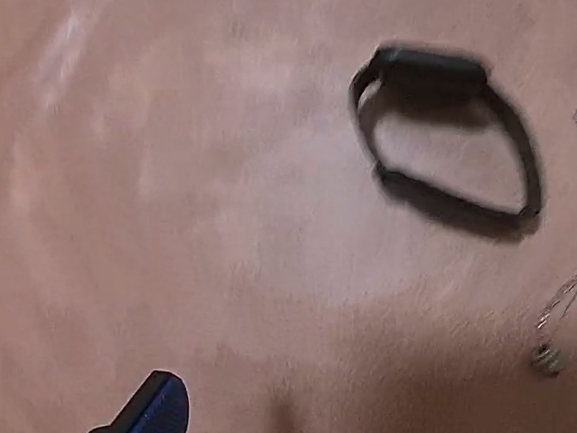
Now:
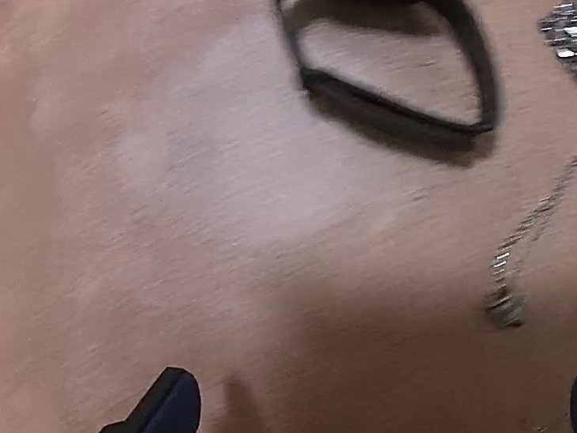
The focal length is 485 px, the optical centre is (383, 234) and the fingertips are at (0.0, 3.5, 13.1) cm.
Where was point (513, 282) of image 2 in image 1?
[552, 339]
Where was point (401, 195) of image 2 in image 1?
[460, 268]
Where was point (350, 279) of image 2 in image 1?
[418, 337]
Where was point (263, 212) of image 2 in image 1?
[342, 278]
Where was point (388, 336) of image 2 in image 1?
[447, 384]
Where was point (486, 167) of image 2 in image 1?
[531, 243]
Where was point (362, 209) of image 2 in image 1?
[427, 279]
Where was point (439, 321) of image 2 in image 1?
[490, 372]
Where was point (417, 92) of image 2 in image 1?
[472, 181]
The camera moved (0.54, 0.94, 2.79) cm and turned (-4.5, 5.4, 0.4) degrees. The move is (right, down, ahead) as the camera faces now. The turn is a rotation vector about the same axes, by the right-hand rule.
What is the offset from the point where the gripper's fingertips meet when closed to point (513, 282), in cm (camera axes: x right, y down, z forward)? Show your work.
Match in image 1: (552, 339)
Lens distortion: too large to triangulate
Depth by eye ≈ 13.9 cm
Right of the camera = (x − centre x) × depth ÷ focal length = (513 − 383) × 13.9 ÷ 485 = 3.7 cm
Down from the camera = (y − centre y) × depth ÷ focal length = (282 − 234) × 13.9 ÷ 485 = 1.4 cm
Offset = (right, down, depth) − fingertips = (3.7, 1.4, 13.9) − (0.0, 3.5, 13.1) = (3.7, -2.1, 0.8) cm
Between the fingers? maybe
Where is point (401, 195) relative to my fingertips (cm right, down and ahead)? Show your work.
Match in image 1: (460, 268)
Lens distortion: small
Without the rotation = (460, 268) rotated by (4.5, -5.4, -0.4) degrees = (414, 229)
Disparity in y = 229 − 195 = 34 px
Pixels from centre = 229 − 234 = -5 px
Depth = (focal length × move down − pixels from centre × move ahead) ÷ disparity = (485 × 0.94 − (-5) × 2.79) ÷ 34 = (455.9 − (-13.95)) ÷ 34 = 469.85 ÷ 34 = 13.8 cm
Right of the camera = (x − centre x) × depth ÷ focal length = (401 − 383) × 13.8 ÷ 485 = 0.5 cm
Down from the camera = (y − centre y) × depth ÷ focal length = (195 − 234) × 13.8 ÷ 485 = -1.1 cm
Offset = (right, down, depth) − fingertips = (0.5, -1.1, 13.8) − (0.0, 3.5, 13.1) = (0.5, -4.6, 0.7) cm
Between the fingers? no
